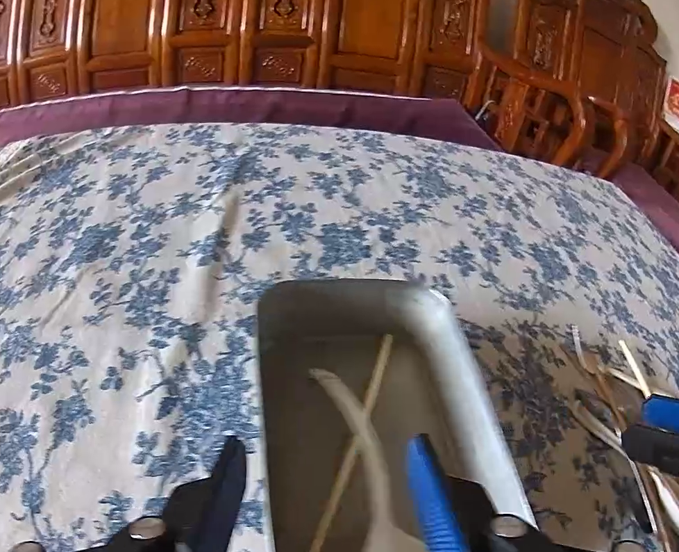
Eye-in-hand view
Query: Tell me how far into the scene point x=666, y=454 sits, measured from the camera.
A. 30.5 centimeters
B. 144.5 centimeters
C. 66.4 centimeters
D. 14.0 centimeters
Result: D.
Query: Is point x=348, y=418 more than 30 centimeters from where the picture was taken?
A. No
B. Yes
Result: A.
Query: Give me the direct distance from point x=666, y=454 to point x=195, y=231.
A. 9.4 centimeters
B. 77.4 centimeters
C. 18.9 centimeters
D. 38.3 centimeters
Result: D.
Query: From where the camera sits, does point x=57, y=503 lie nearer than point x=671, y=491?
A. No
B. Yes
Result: B.
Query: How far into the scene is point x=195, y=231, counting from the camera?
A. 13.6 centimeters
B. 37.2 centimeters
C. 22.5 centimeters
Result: B.
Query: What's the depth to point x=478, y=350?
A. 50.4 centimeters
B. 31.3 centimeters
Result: B.
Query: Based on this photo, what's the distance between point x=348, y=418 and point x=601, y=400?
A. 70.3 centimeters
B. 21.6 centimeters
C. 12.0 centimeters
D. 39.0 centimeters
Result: B.
